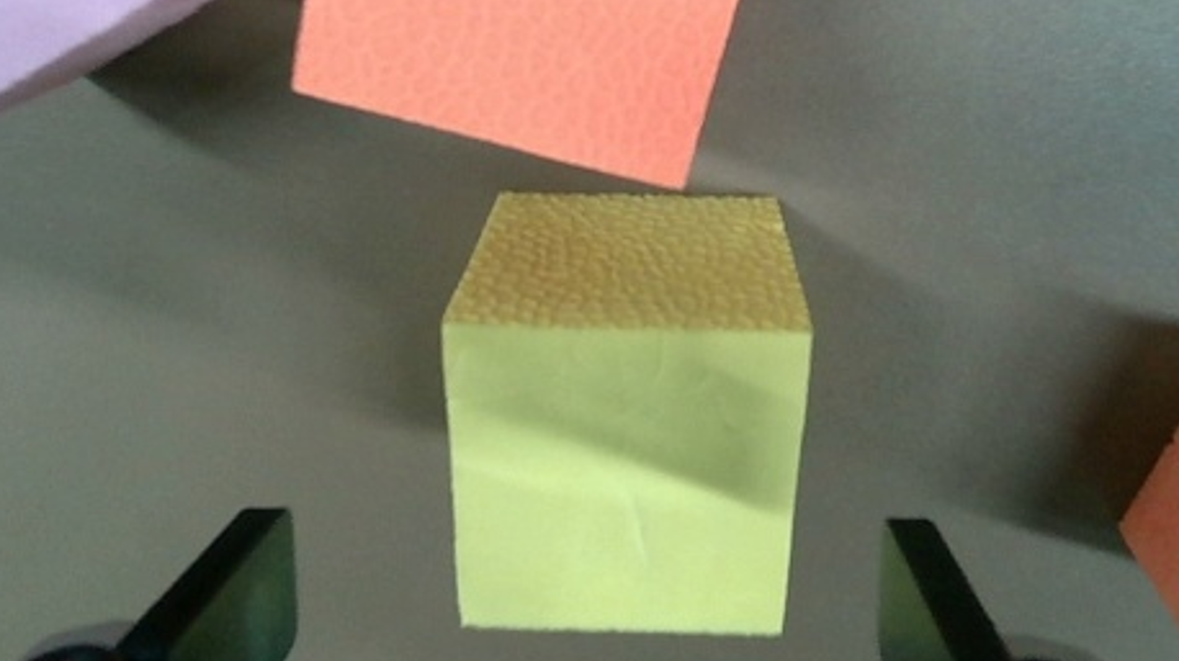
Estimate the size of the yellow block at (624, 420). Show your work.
Actual span ~ 8.3 cm
Edges: (620, 631), (629, 196)
Span in pixels = sqrt((629 - 620)**2 + (631 - 196)**2) = 435 px
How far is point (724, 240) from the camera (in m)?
0.193
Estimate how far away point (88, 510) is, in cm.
24.6
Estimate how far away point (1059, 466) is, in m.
0.238
